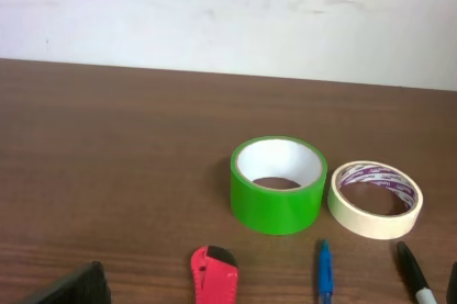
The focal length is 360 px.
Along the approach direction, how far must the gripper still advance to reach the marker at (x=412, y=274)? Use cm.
15.1
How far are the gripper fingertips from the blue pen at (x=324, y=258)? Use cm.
21.1
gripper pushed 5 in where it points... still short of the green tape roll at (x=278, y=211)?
yes
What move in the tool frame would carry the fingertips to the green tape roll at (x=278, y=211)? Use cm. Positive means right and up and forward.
-0.4, -10.4, 18.4
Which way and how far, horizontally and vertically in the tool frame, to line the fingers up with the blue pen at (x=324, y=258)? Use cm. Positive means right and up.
3.5, -13.4
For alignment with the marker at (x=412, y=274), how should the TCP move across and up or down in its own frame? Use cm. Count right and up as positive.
10.6, -14.3
